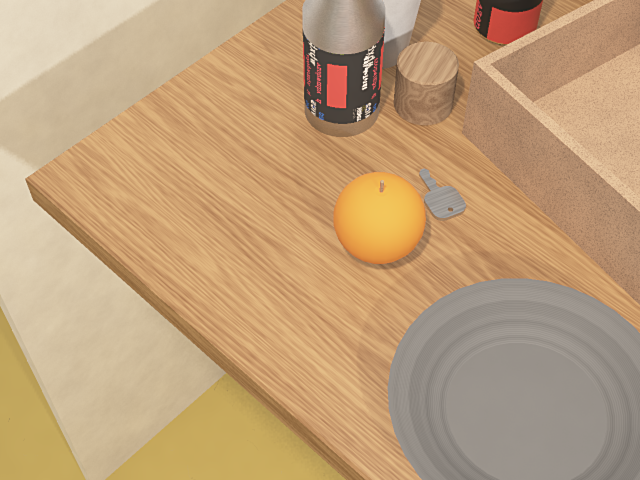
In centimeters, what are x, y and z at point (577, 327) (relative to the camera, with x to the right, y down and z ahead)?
(16.8, 5.7, 64.6)

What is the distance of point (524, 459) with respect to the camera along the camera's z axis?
1.976ft

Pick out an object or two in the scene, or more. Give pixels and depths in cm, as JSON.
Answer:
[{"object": "key", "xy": [441, 199], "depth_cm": 72.2}, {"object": "cylinder", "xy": [425, 83], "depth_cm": 73.3}]

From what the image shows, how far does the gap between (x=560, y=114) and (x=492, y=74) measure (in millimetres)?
102

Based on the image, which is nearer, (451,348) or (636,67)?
(451,348)

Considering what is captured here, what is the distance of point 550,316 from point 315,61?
24.3cm

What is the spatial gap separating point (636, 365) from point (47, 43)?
23.00 inches

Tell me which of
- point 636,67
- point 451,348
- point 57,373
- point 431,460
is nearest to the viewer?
point 431,460

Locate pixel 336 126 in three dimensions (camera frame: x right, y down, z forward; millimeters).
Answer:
(13, -86, 753)

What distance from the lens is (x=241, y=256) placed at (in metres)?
0.70

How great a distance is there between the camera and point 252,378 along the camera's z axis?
25.26 inches

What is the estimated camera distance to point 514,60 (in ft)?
2.36

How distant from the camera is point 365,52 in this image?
2.287 ft

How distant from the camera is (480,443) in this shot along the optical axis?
0.61 metres

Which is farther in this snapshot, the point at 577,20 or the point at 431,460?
the point at 577,20

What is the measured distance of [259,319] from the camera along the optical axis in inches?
26.22

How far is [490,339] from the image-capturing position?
64.9cm

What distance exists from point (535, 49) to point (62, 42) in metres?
0.44
